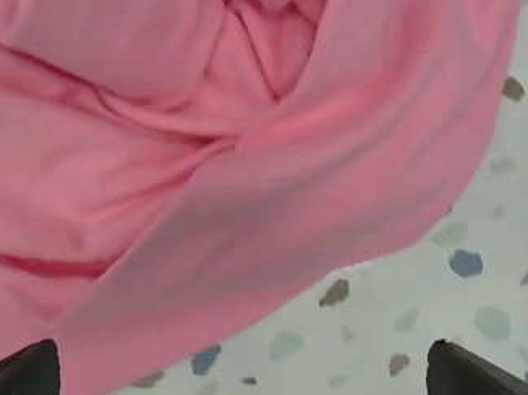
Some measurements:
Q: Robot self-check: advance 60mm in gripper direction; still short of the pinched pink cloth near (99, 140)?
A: yep
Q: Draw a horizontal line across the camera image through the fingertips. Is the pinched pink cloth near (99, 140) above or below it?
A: above
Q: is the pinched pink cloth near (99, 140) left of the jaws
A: yep
